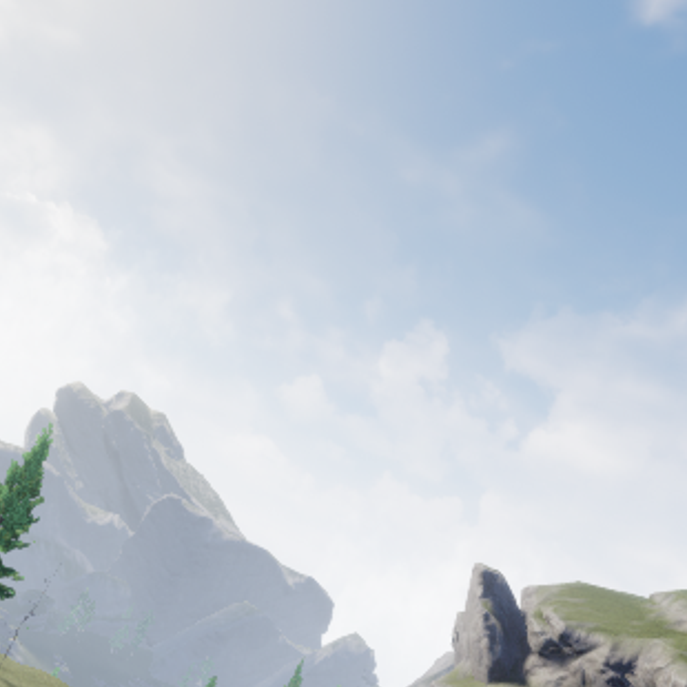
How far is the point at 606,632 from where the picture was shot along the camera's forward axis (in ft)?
220

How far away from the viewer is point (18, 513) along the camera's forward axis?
31.8 m

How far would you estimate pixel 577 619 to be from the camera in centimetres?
7041

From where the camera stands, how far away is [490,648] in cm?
7052

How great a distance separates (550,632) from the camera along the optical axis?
69378mm

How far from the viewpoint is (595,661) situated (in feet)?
213
